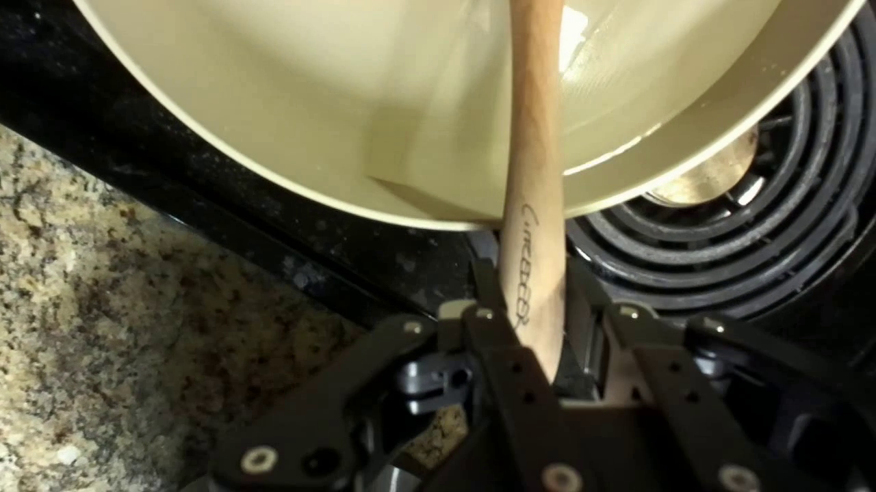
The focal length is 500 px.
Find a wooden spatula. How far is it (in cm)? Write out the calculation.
Pixel: (534, 229)
Edges: (506, 190), (562, 190)
Apparent size = 562 - 506 = 56 px
Actual size ≈ 1.8 cm
Distance from the camera = focal length · actual size / apparent size = 500 · 1.8 / 56 = 16.1 cm
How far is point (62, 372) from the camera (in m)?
0.322
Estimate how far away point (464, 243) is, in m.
0.255
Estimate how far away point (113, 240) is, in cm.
30.1
